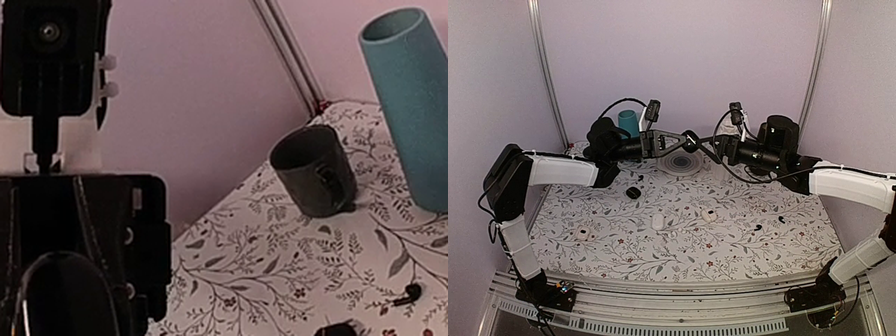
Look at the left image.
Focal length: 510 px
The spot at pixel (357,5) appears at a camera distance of 0.676 meters.
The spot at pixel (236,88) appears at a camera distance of 0.849 meters.
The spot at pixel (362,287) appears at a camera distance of 0.511 meters.
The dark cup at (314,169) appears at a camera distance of 0.583 meters.
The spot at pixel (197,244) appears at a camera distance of 0.727 meters.
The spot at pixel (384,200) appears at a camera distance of 0.602 meters.
